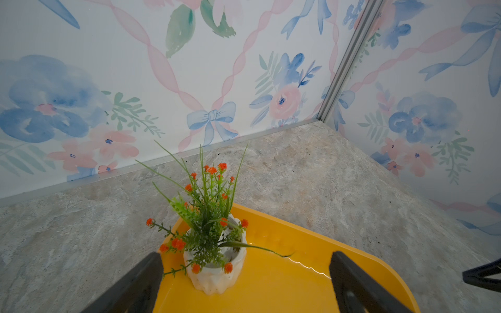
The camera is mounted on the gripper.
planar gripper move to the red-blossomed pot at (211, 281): Left by 5 cm and down by 15 cm
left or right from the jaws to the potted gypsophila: Left
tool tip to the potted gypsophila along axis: 7 cm
